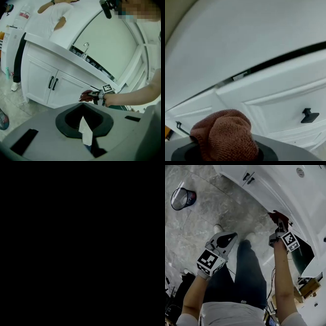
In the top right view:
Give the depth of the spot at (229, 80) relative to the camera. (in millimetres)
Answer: Roughly 102 millimetres
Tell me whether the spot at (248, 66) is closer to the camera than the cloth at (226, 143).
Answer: No
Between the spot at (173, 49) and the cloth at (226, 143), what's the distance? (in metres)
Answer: Roughly 0.135 metres
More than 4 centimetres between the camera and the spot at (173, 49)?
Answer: Yes
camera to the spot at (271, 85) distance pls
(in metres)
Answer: Roughly 0.098 metres
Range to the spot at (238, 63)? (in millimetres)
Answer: Roughly 87 millimetres
